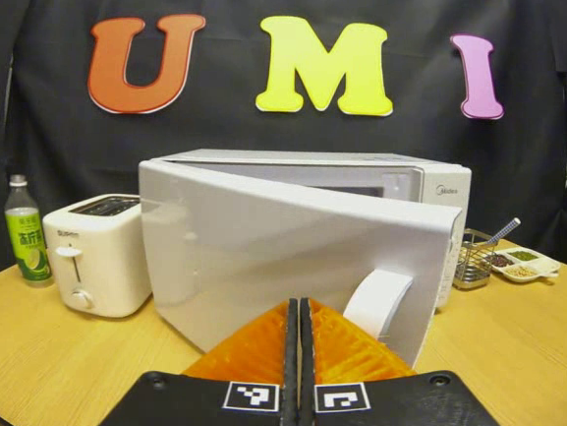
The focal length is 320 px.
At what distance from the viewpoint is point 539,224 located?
83.4cm

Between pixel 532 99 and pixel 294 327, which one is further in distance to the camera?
pixel 532 99

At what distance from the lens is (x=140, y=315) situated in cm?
39.4

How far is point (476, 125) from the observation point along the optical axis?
73.5cm

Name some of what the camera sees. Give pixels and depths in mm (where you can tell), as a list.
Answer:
- microwave oven [271, 246]: 195 mm
- handle [378, 300]: 140 mm
- bottle [25, 232]

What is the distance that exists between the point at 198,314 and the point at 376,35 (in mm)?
816

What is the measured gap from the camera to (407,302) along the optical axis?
0.15m

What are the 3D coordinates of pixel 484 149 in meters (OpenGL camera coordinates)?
(0.584, 0.189, -0.757)

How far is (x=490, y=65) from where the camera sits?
68.7 cm

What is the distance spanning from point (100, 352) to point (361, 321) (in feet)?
1.07

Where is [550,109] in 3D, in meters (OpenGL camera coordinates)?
(0.917, 0.356, -0.729)

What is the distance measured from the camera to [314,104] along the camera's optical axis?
0.70 meters

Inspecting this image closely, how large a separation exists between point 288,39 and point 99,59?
0.50 m

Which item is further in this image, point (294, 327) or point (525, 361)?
point (525, 361)

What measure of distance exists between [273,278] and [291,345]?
0.09 meters

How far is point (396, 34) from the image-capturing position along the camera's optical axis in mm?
681

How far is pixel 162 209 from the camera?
0.29m

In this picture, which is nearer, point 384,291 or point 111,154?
point 384,291
